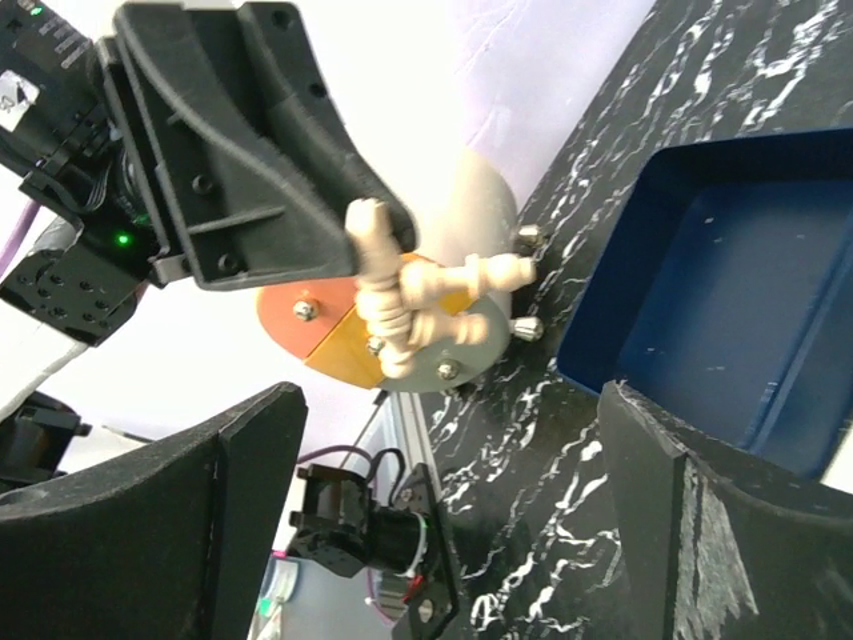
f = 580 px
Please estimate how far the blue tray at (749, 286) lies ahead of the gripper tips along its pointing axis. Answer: Along the tool axis, the blue tray at (749, 286) sits beyond the tool tip by 17.6 cm.
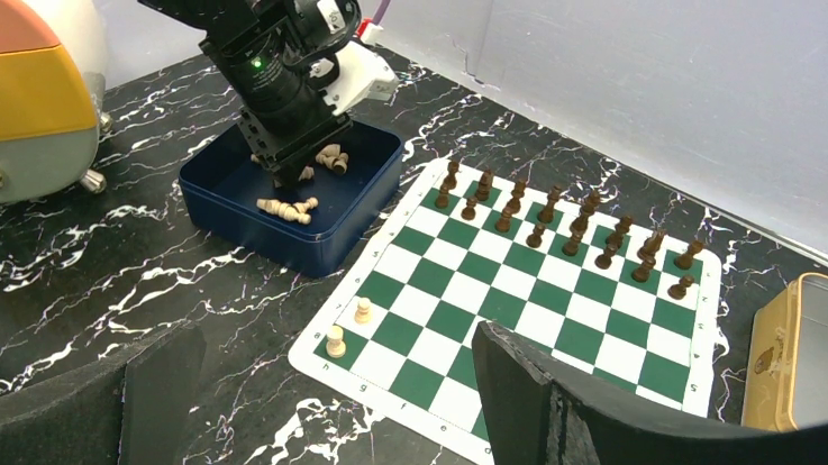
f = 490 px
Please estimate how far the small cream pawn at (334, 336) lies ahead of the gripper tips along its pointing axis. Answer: Along the tool axis, the small cream pawn at (334, 336) sits beyond the tool tip by 14.0 cm.
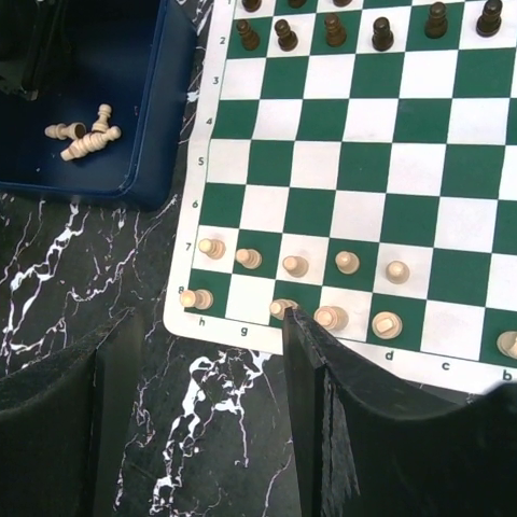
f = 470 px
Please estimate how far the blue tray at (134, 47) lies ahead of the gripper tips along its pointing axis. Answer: Along the tool axis, the blue tray at (134, 47) sits beyond the tool tip by 36.0 cm.
